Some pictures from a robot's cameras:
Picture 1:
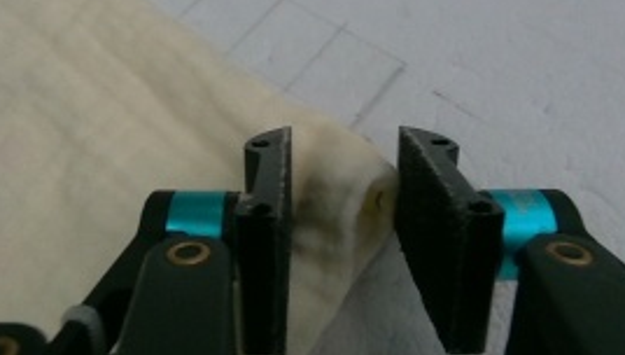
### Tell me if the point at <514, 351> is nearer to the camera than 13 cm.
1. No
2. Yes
2

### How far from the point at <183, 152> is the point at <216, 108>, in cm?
1.3 cm.

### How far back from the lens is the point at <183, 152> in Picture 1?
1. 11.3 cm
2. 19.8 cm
1

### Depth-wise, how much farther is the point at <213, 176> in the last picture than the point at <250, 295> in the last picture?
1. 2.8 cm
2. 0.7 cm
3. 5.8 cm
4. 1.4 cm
1

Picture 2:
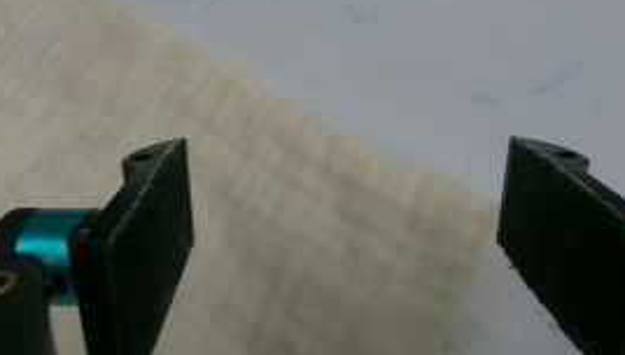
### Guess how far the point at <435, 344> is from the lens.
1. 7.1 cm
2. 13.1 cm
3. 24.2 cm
2

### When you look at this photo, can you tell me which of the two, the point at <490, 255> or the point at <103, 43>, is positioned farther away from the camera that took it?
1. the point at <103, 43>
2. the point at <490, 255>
1

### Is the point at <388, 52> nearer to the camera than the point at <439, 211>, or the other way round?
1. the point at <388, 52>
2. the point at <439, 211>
2

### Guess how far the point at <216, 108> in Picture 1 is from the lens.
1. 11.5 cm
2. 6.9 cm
1

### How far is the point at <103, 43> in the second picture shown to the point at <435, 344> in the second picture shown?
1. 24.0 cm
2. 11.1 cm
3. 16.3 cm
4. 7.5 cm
3

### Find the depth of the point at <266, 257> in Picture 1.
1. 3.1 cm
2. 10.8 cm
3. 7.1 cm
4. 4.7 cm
3

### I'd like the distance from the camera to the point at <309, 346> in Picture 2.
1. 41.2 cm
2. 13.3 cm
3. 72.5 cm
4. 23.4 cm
2

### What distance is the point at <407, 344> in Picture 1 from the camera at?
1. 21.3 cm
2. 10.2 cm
2

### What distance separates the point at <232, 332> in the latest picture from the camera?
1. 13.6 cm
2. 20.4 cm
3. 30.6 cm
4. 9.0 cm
1

